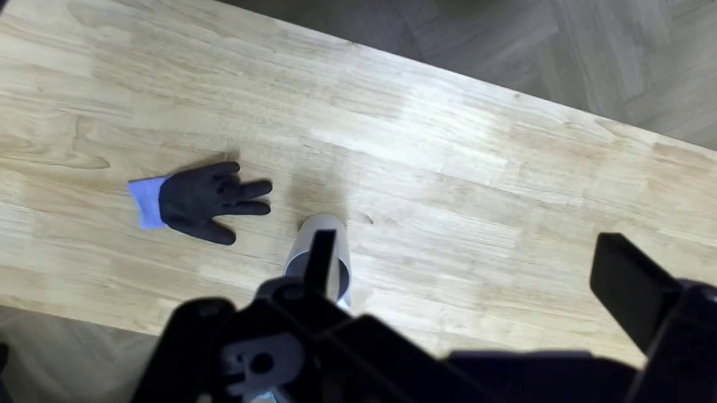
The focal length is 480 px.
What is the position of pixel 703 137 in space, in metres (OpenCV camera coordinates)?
(1.024, -0.190, 1.368)

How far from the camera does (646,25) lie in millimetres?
1252

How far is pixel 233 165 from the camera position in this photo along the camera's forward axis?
64.1 cm

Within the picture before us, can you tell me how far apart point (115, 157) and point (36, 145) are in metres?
0.103

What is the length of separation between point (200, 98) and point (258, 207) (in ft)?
0.538

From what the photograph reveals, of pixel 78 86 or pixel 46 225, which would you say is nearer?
pixel 78 86

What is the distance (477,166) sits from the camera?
2.189ft

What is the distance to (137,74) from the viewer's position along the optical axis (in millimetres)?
621

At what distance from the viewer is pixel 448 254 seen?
0.719m

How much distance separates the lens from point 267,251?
715 millimetres

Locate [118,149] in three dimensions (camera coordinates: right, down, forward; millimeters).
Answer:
(-324, -70, 657)

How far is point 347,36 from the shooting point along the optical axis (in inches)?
50.18

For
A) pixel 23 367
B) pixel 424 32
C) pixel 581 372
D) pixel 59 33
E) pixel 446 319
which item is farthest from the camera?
pixel 23 367

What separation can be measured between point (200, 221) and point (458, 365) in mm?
639

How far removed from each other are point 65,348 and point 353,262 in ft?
4.457

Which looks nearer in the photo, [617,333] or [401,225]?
[401,225]

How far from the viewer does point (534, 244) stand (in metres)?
0.714

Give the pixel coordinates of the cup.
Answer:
(342,243)
